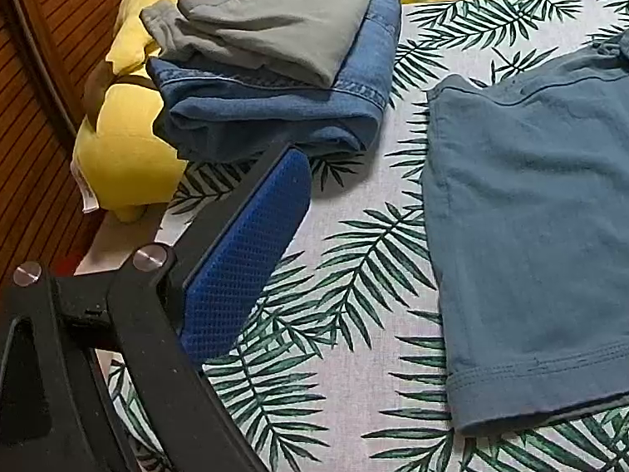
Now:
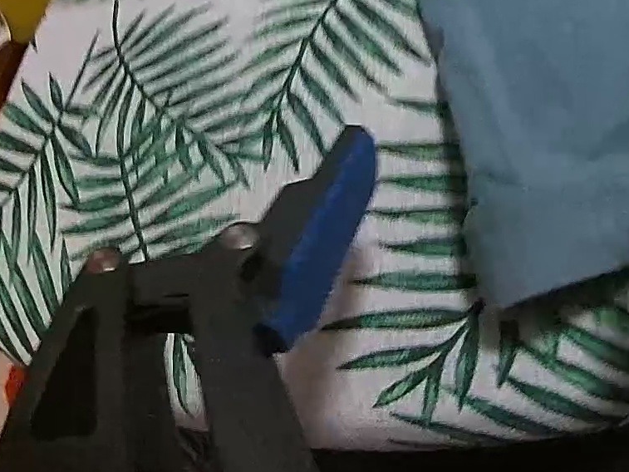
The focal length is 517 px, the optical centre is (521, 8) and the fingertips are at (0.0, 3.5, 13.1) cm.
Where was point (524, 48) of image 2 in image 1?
[496, 282]
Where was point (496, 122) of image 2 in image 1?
[468, 330]
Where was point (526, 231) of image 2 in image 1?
[477, 390]
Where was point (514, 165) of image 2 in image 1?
[475, 355]
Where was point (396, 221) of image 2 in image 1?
[410, 381]
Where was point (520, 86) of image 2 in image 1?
[489, 306]
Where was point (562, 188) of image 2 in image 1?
[505, 367]
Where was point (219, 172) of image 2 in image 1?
[302, 348]
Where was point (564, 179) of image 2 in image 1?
[507, 363]
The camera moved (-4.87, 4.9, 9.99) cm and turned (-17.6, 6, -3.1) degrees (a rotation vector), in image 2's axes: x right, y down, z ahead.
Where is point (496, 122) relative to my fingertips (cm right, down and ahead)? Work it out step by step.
Same point in image 1: (468, 330)
Lens distortion: too large to triangulate
Estimated depth ≈ 14.8 cm
Right of the camera = (x - centre x) · depth / focal length = (496 - 521) · 14.8 / 517 = -0.7 cm
Down from the camera = (y - centre y) · depth / focal length = (122 - 8) · 14.8 / 517 = 3.3 cm
From the fingertips = (right, down, depth) - fingertips = (-0.7, 3.3, 14.8) - (0.0, 3.5, 13.1) = (-0.7, -0.2, 1.7) cm
Between the fingers? no
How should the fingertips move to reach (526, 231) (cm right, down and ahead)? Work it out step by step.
Same point in image 1: (477, 390)
Lens distortion: too large to triangulate
Estimated depth ≈ 12.5 cm
Right of the camera ≈ 0.1 cm
Down from the camera ≈ 5.8 cm
From the fingertips = (right, down, depth) - fingertips = (0.1, 5.8, 12.5) - (0.0, 3.5, 13.1) = (0.1, 2.3, -0.6) cm
Between the fingers? no
